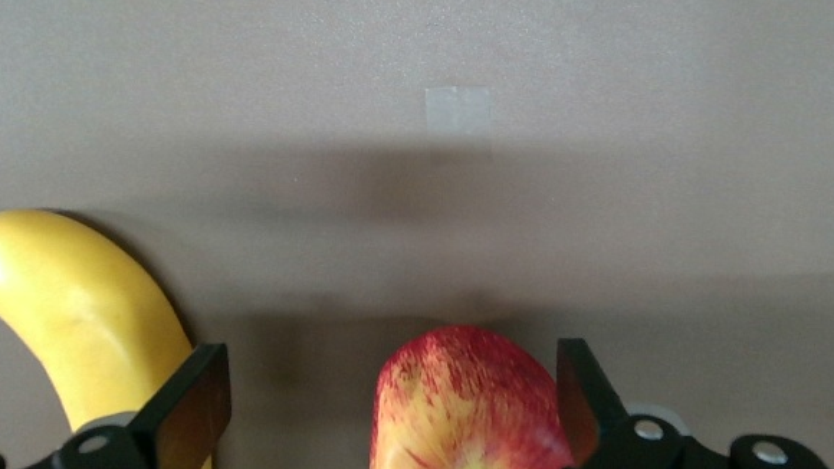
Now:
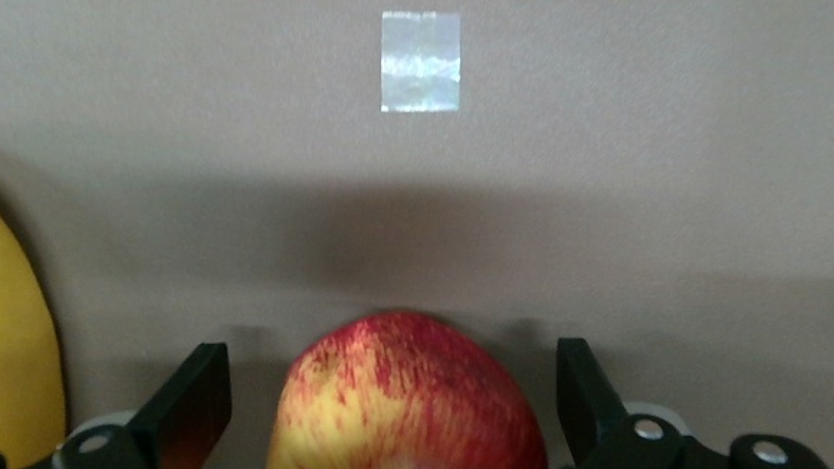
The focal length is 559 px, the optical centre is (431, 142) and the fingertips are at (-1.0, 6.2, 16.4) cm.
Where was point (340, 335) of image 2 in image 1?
[415, 348]
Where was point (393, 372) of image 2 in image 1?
[463, 379]
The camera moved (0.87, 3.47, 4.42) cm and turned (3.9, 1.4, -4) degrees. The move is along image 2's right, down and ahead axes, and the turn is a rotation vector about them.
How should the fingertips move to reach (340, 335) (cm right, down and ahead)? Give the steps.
In image 1: (415, 348)
Lens distortion: small
Without the rotation = (415, 348) rotated by (-3.9, -1.4, 4) degrees = (385, 391)
Parallax in y = 391 - 335 = 56 px
Pixels from centre = 391 - 142 = 249 px
Depth = (focal length × move down - pixels from centre × move ahead) / parallax = (559 × 3.47 - 249 × 4.42) / 56 = (1939.73 - 1100.58) / 56 = 839.15 / 56 = 15.0 cm
Right of the camera = (x - centre x) × depth / focal length = (340 - 431) × 15.0 / 559 = -2.4 cm
Down from the camera = (y - centre y) × depth / focal length = (335 - 142) × 15.0 / 559 = 5.2 cm
Offset = (right, down, depth) - fingertips = (-2.4, 5.2, 15.0) - (-1.0, 6.2, 16.4) = (-1.4, -1.0, -1.4) cm
Would closing now pinch that exact spot? maybe
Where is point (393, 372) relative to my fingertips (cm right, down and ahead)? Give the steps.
In image 1: (463, 379)
Lens distortion: small
Without the rotation = (463, 379) rotated by (-3.9, -1.4, 4) degrees = (432, 426)
Parallax in y = 426 - 372 = 54 px
Pixels from centre = 426 - 142 = 284 px
Depth = (focal length × move down - pixels from centre × move ahead) / parallax = (559 × 3.47 - 284 × 4.42) / 54 = (1939.73 - 1255.28) / 54 = 684.45 / 54 = 12.7 cm
Right of the camera = (x - centre x) × depth / focal length = (393 - 431) × 12.7 / 559 = -0.9 cm
Down from the camera = (y - centre y) × depth / focal length = (372 - 142) × 12.7 / 559 = 5.2 cm
Offset = (right, down, depth) - fingertips = (-0.9, 5.2, 12.7) - (-1.0, 6.2, 16.4) = (0.1, -1.0, -3.7) cm
Would closing now pinch that exact spot? maybe
